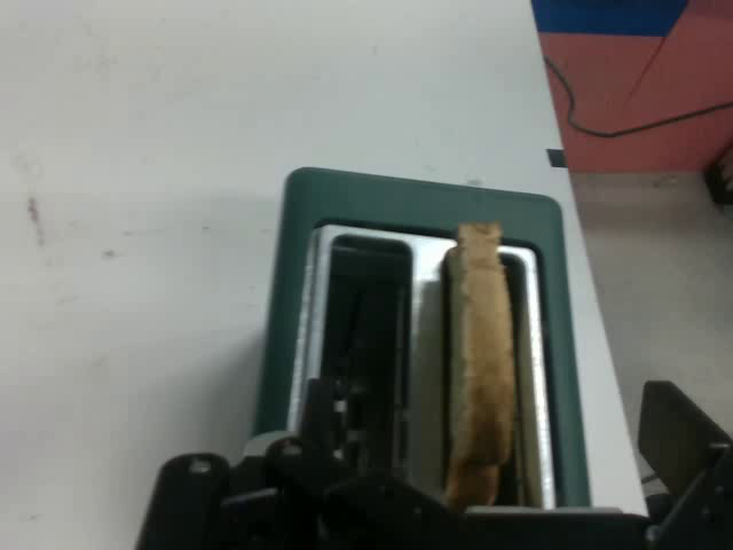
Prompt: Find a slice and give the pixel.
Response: (481, 368)

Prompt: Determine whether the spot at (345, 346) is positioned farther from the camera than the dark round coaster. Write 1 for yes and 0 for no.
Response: I can't spot any dark round coaster.

